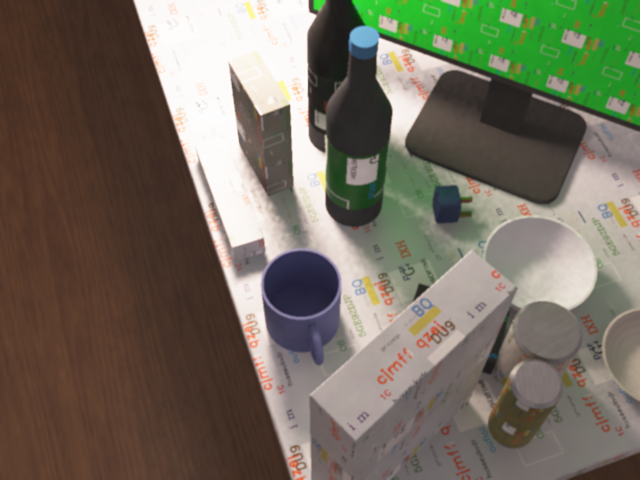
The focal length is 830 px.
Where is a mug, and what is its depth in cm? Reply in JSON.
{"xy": [302, 295], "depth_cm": 102.8}
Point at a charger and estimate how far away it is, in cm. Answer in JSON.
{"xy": [449, 204], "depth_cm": 105.3}
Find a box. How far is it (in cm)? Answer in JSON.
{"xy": [408, 376], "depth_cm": 68.3}
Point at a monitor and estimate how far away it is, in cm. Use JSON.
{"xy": [519, 64], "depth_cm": 103.5}
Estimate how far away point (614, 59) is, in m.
0.96
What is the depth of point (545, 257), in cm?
105.6
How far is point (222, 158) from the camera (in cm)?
109.9
